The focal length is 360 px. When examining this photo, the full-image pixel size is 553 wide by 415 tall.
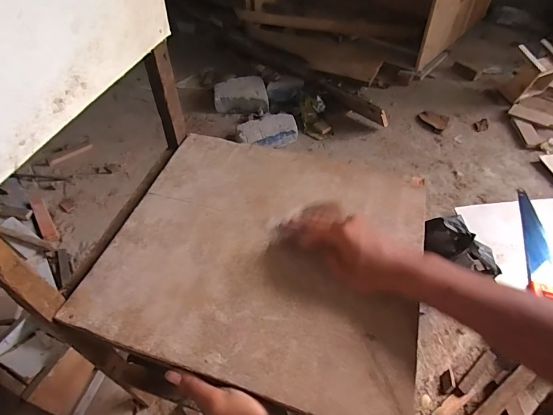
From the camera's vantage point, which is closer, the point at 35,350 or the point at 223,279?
the point at 223,279

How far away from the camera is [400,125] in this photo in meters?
1.284

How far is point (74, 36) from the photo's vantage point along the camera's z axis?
0.323 metres

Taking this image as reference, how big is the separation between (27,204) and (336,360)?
1092 millimetres

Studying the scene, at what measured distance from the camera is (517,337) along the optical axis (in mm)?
323

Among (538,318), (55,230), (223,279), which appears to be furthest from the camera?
(55,230)

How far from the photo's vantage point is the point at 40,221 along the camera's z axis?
1.015 meters

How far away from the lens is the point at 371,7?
1.971m

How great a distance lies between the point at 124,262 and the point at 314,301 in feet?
0.772

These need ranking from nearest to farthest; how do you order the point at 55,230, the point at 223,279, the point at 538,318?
the point at 538,318, the point at 223,279, the point at 55,230

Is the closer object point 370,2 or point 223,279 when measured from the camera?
point 223,279

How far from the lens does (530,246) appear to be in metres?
0.901

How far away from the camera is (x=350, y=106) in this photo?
1.283 m

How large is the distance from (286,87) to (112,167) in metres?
0.698

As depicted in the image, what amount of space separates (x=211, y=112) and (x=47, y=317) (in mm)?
1117

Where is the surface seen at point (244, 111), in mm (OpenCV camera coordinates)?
(-122, -363, 1350)

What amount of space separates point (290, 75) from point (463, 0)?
2.633 feet

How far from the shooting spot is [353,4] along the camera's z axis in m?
2.101

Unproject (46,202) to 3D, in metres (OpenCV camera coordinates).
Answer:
(-0.704, -0.016, 1.080)

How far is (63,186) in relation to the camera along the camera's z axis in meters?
1.133

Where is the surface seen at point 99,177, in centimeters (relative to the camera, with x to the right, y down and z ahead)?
(-57.9, -9.8, 115.5)

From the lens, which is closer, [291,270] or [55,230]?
[291,270]

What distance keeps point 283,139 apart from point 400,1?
3.843 feet
